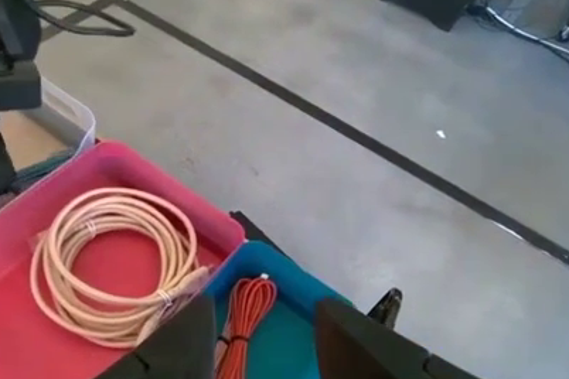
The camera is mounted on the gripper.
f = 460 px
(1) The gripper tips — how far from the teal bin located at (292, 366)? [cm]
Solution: 35.0 cm.
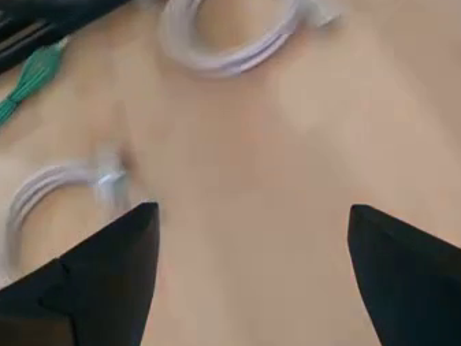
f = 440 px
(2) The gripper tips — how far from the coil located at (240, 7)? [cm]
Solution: 36.2 cm.
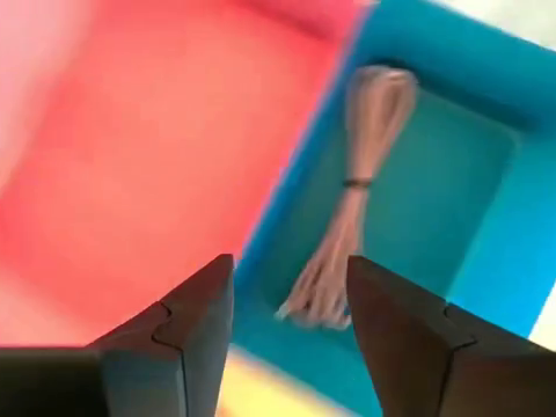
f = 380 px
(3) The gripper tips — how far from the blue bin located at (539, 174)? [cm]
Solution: 18.8 cm.
